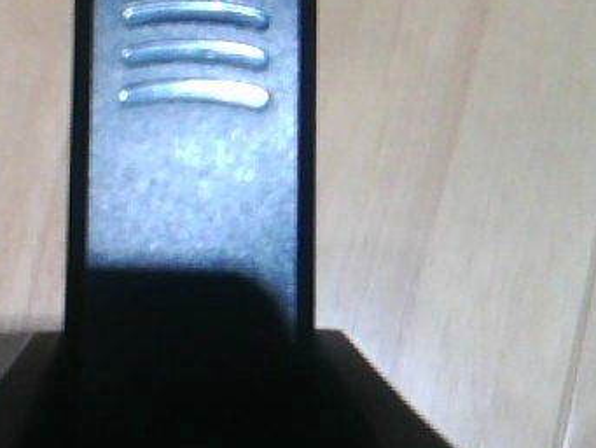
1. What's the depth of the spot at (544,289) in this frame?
That's 26.2 centimetres.
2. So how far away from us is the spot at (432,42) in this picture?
27.8 centimetres or so.
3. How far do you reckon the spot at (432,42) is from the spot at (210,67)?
Estimated: 18.5 centimetres.
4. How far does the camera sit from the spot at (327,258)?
About 25.9 centimetres from the camera.
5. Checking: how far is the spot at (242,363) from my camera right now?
I'd say 10.2 centimetres.
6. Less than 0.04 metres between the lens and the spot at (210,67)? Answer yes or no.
No.
